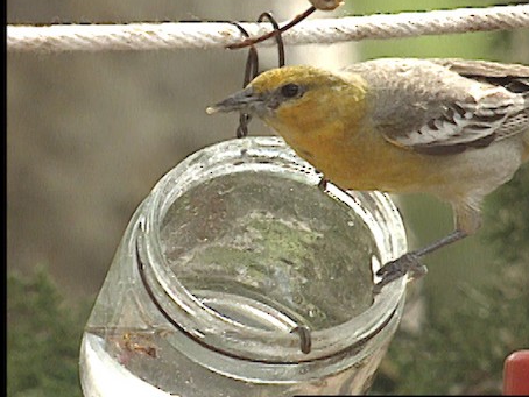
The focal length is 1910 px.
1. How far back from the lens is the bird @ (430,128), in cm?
71.1 cm
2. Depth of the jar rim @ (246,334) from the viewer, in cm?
64.4 cm
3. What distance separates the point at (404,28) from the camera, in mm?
715 mm
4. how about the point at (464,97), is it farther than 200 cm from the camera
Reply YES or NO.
NO
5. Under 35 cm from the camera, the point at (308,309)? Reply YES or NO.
NO
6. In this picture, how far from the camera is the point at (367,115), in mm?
709 mm
